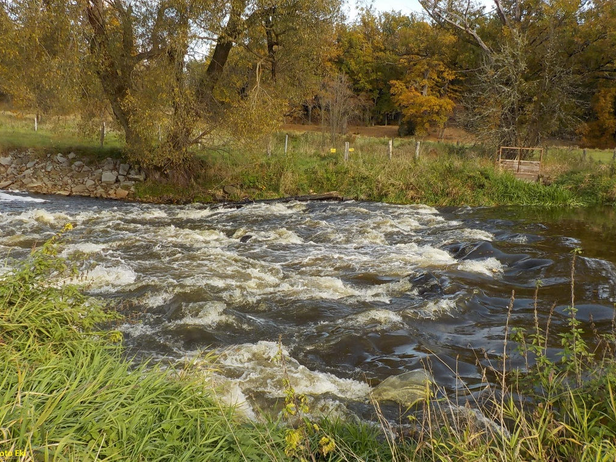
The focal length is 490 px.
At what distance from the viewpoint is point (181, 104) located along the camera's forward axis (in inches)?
609

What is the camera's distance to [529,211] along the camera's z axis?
1685cm

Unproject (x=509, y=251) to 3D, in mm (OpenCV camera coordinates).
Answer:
(4428, 444, 10703)

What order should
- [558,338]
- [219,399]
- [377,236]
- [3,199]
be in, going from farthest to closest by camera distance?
[3,199] → [377,236] → [558,338] → [219,399]

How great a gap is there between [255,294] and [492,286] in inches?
160

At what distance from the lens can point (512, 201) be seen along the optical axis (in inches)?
731

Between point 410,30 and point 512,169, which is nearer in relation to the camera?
point 512,169

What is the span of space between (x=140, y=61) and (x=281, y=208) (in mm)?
6732

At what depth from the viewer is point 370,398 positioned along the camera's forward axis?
4.32 meters

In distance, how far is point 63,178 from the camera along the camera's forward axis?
1867 cm

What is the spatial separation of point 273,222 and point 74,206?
262 inches

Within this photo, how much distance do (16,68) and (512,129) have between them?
2197cm

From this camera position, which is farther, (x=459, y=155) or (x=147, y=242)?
(x=459, y=155)

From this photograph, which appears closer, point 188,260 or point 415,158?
point 188,260

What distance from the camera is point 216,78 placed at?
16959mm

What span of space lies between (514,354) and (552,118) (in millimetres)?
23753

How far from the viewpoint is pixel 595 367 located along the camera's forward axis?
395 cm

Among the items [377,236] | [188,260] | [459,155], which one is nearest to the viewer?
[188,260]

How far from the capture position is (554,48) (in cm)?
2637

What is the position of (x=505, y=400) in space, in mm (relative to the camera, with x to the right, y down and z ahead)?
(1850, 1592, 4582)

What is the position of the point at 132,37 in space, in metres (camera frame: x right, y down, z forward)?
(-5.70, -6.29, 15.88)

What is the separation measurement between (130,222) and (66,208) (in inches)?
120

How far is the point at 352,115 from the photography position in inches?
1645
